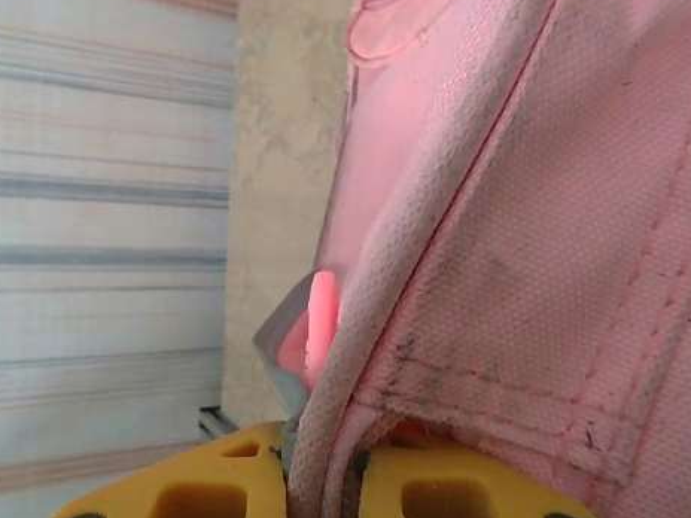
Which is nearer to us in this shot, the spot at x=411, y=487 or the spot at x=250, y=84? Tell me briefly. Should be the spot at x=411, y=487.
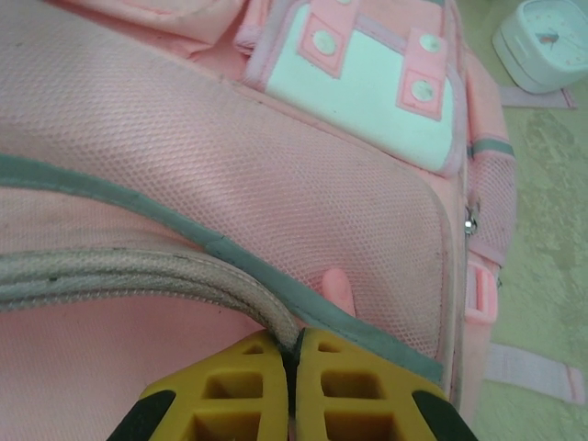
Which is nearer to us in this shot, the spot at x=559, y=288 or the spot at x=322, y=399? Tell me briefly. Should be the spot at x=322, y=399.
